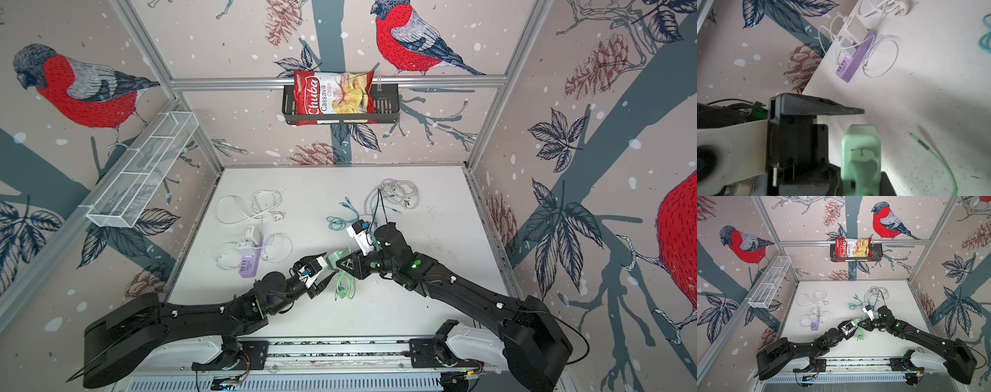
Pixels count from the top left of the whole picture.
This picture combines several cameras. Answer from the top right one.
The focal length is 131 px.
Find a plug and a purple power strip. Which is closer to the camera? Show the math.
Plug: at (860, 148), depth: about 8.2 cm
Purple power strip: at (854, 59), depth: about 38.6 cm
Comparison: 8.2 < 38.6
Answer: plug
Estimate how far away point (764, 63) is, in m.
0.551
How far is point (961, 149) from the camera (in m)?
0.186
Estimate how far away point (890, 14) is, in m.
0.387
